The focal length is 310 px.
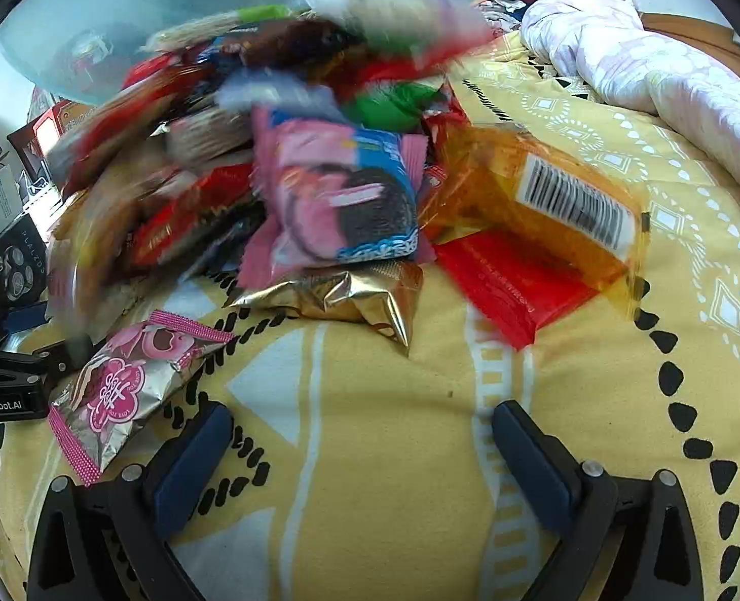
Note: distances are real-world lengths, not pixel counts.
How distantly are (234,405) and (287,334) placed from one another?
1.32 inches

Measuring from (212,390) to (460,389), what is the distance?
87 millimetres

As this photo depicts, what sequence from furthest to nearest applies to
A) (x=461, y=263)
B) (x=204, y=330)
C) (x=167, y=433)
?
(x=461, y=263) → (x=204, y=330) → (x=167, y=433)

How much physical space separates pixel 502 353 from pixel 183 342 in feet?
0.389

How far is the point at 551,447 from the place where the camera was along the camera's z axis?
0.066 m

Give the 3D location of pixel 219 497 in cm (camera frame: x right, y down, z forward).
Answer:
(-4.6, 6.0, 7.3)

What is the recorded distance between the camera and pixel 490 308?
0.381 ft

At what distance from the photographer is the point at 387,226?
10.7cm

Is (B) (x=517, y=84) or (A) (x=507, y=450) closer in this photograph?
(A) (x=507, y=450)

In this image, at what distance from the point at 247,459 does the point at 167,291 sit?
102 millimetres

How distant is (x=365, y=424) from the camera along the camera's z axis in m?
0.089

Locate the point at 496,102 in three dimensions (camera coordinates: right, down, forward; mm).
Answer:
(190, -299, 370)

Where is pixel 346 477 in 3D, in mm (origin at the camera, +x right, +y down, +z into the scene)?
(-6, 50, 78)

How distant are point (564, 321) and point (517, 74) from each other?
925mm

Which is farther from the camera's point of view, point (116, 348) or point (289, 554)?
point (116, 348)

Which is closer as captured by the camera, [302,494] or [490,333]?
[302,494]

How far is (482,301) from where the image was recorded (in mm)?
119

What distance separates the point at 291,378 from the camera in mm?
101

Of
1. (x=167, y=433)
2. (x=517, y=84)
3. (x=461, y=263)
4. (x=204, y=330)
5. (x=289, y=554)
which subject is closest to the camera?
(x=289, y=554)

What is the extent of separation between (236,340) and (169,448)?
0.180ft

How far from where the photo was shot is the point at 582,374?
9.1 centimetres

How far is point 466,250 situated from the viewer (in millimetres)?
139

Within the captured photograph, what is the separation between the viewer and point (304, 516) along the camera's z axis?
0.070 m
